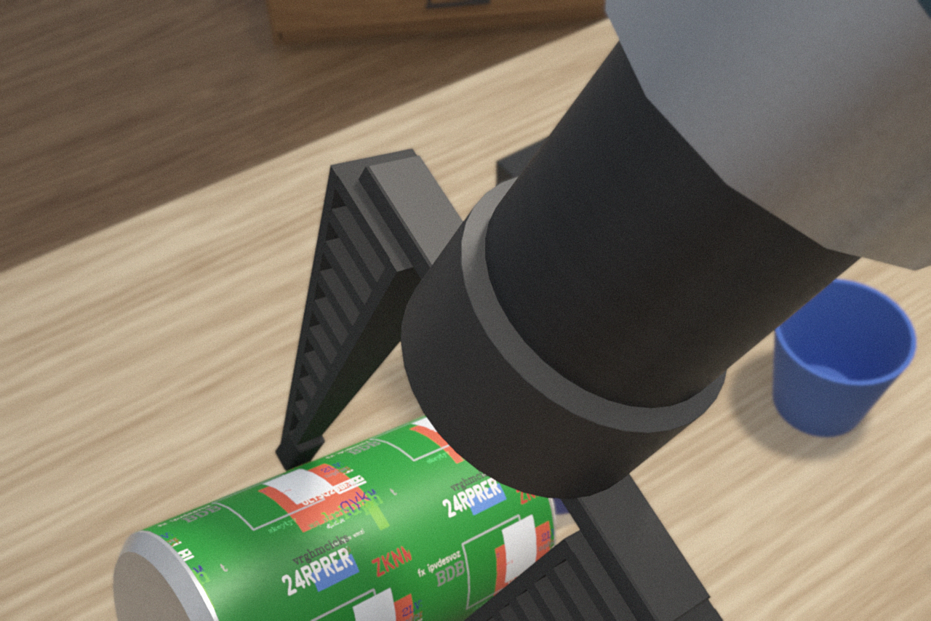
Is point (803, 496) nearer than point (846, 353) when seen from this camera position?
Yes

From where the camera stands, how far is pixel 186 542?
286 mm

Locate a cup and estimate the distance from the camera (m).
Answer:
(839,348), 0.750 m

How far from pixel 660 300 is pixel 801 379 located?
0.54m

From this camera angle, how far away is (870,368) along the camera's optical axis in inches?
28.92

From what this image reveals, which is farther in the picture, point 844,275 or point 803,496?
point 844,275

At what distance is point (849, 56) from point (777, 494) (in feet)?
2.00

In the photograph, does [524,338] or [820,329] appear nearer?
[524,338]

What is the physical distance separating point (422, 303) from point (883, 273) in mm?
680

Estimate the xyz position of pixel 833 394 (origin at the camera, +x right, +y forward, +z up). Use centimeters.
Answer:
(22.8, 67.9, -5.2)

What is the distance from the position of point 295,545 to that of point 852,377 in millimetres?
555

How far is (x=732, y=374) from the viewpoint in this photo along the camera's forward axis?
76.6 centimetres

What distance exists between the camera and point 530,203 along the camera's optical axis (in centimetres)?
19.7

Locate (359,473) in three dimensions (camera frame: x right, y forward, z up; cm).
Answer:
(-3.1, 31.9, -4.7)

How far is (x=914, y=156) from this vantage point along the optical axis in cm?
14.0

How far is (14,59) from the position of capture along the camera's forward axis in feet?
8.35

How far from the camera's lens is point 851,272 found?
2.711 feet

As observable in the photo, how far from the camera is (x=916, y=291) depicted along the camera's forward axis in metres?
0.81
